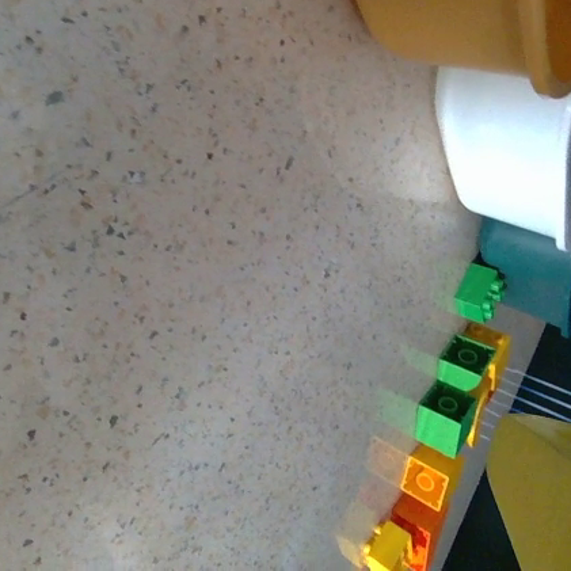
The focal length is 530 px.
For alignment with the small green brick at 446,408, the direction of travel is right.
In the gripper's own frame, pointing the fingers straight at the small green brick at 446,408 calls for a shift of 16.3 cm to the right and 21.2 cm down.
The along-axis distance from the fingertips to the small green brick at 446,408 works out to 22.7 cm.
